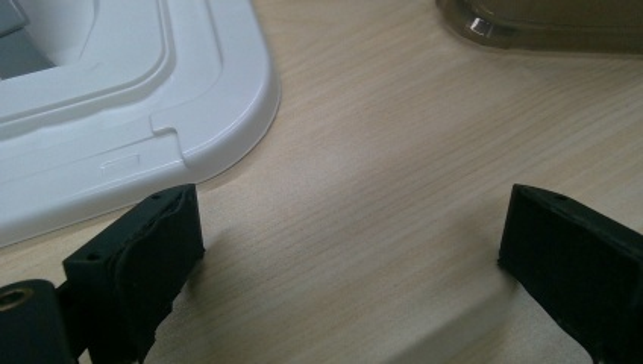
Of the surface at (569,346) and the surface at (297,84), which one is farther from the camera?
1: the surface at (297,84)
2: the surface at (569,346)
1
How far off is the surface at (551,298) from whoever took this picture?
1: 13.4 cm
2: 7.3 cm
2
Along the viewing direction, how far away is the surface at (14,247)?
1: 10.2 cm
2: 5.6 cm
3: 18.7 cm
1
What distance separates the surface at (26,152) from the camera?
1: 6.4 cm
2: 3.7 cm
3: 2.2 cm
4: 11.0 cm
4
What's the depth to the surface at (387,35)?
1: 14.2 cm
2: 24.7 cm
1
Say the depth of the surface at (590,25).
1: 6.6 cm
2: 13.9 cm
2
